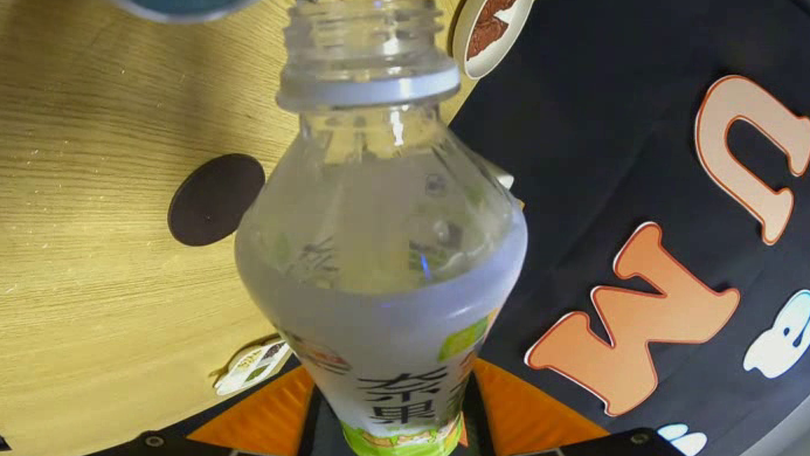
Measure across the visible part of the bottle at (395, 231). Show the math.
True span ≈ 5.8 cm
Endpoints: (256, 198), (523, 263)
Apparent span = √((523 - 256)² + (263 - 198)²) = 275 px
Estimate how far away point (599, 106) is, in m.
0.619
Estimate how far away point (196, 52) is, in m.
0.233
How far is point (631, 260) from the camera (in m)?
0.573
